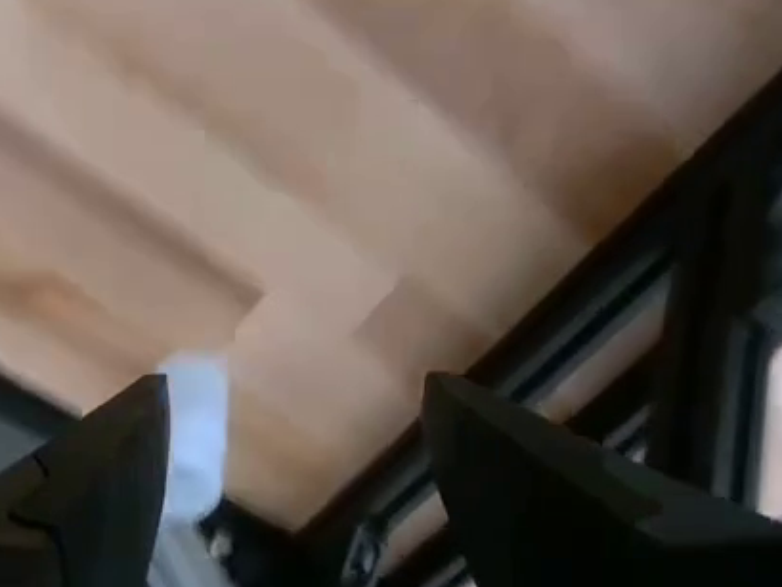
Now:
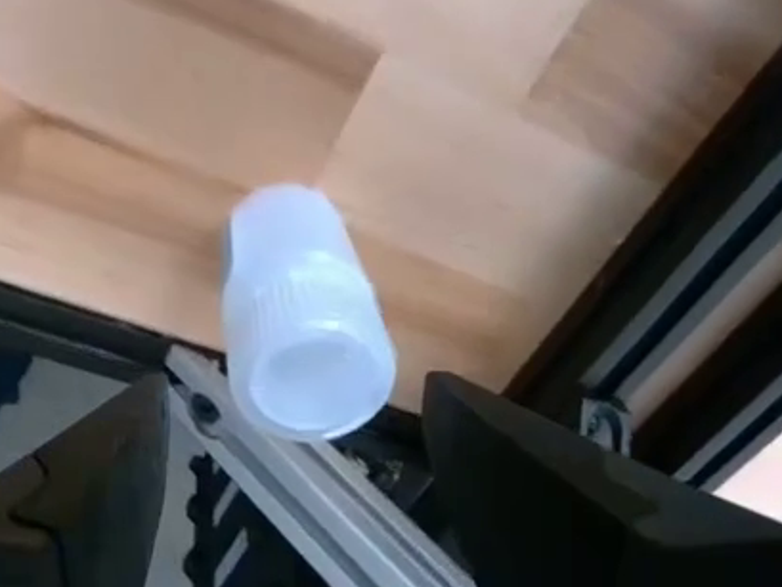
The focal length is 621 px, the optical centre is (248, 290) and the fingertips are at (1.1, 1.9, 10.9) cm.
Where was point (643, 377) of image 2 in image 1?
[404, 515]
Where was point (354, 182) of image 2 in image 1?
[243, 360]
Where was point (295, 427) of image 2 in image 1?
[174, 505]
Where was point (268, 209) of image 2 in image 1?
[183, 368]
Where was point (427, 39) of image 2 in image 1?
[294, 292]
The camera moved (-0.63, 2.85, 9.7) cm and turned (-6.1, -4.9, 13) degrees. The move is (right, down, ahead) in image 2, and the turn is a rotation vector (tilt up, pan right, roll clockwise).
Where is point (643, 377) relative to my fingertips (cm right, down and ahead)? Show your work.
In image 1: (404, 515)
Lens distortion: small
Corrected for the turn = (404, 515) rotated by (6.1, 4.9, -13) degrees = (496, 402)
Disparity in x = 496 - 643 = -147 px
Pixels from centre = 496 - 248 = 248 px
Depth = (focal length · move right - pixels from centre · move ahead) / disparity = (621 · (-0.63) - 248 · 9.7) / (-147) = (-391.23 - 2405.6) / (-147) = -2796.83 / (-147) = 19.0 cm
Right of the camera = (x - centre x) · depth / focal length = (643 - 248) · 19.0 / 621 = 12.1 cm
Down from the camera = (y - centre y) · depth / focal length = (377 - 290) · 19.0 / 621 = 2.7 cm
From the fingertips = (right, down, depth) - fingertips = (12.1, 2.7, 19.0) - (1.1, 1.9, 10.9) = (11.0, 0.8, 8.1) cm
Between the fingers? no
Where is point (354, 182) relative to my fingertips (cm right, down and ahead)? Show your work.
In image 1: (243, 360)
Lens distortion: small
Corrected for the turn = (243, 360) rotated by (6.1, 4.9, -13) degrees = (304, 288)
Disparity in y = 288 - 182 = 106 px
Pixels from centre = 288 - 290 = -2 px
Depth = (focal length · move down - pixels from centre · move ahead) / disparity = (621 · 2.85 - (-2) · 9.7) / 106 = (1769.85 - (-19.4)) / 106 = 1789.25 / 106 = 16.9 cm
Right of the camera = (x - centre x) · depth / focal length = (354 - 248) · 16.9 / 621 = 2.9 cm
Down from the camera = (y - centre y) · depth / focal length = (182 - 290) · 16.9 / 621 = -2.9 cm
From the fingertips = (right, down, depth) - fingertips = (2.9, -2.9, 16.9) - (1.1, 1.9, 10.9) = (1.8, -4.8, 6.0) cm
Between the fingers? no
